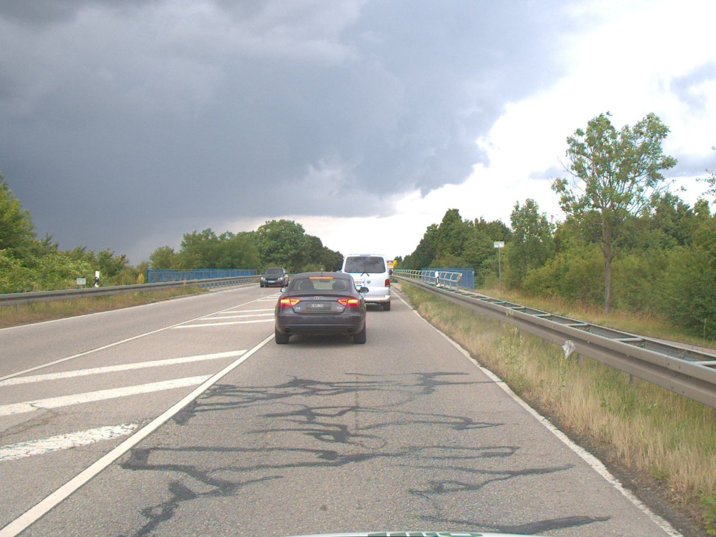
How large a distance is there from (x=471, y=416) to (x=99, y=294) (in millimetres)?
21786

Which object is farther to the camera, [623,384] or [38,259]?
[38,259]

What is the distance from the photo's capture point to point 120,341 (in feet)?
49.8

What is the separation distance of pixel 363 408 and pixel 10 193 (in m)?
27.0

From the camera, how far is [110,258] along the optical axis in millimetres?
38789

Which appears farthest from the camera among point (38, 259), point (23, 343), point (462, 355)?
point (38, 259)

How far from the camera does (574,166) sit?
73.0ft

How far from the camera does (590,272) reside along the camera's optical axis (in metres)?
26.7

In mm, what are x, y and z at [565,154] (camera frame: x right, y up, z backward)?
(6876, 3584, -23610)

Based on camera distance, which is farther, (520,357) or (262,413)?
(520,357)

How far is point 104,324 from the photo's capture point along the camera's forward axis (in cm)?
1983

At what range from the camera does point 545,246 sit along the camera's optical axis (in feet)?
119

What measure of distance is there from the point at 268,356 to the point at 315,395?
416 centimetres

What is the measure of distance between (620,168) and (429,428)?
1865 centimetres

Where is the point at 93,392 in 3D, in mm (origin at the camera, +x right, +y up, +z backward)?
(-3247, -1455, -9032)

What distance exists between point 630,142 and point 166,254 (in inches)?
2116

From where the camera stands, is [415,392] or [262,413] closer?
[262,413]

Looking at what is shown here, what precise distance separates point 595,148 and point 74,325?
16.6 metres

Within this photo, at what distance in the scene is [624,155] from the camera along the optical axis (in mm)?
22542

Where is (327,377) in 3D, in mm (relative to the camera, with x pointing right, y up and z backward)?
(-426, -1468, -10190)

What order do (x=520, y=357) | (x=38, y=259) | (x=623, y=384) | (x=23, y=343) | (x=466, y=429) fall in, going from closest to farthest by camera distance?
(x=466, y=429) < (x=623, y=384) < (x=520, y=357) < (x=23, y=343) < (x=38, y=259)

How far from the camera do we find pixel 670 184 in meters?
23.0

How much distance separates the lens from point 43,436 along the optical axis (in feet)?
22.1
